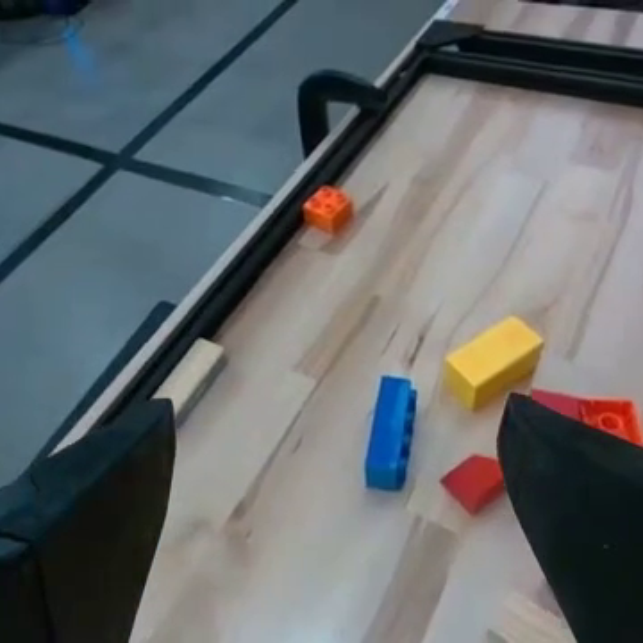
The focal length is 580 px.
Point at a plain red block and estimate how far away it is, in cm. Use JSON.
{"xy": [475, 481], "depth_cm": 34.7}
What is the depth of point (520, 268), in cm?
46.0
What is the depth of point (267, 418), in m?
0.409
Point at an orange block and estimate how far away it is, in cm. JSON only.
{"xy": [329, 208], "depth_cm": 50.7}
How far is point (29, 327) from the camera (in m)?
1.747
